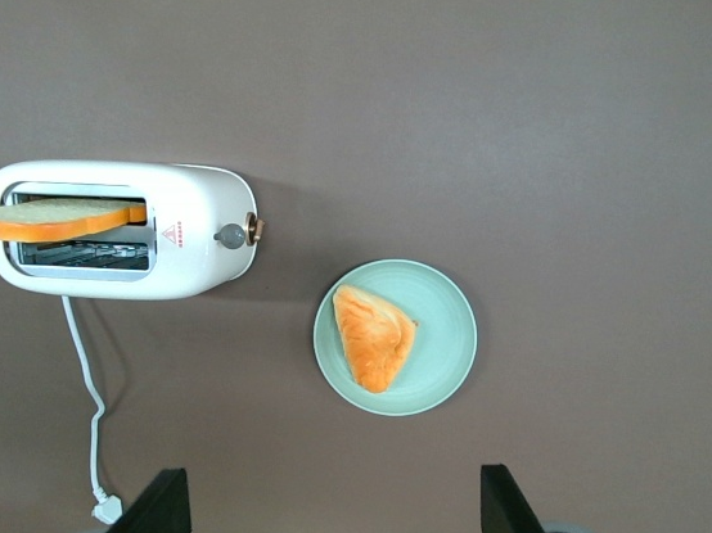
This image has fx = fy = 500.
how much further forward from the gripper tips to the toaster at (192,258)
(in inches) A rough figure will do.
Around 12 inches forward.
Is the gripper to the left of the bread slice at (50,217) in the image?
No
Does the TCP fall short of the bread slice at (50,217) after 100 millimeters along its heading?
Yes
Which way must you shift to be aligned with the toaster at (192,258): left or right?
Going by the photo, left.
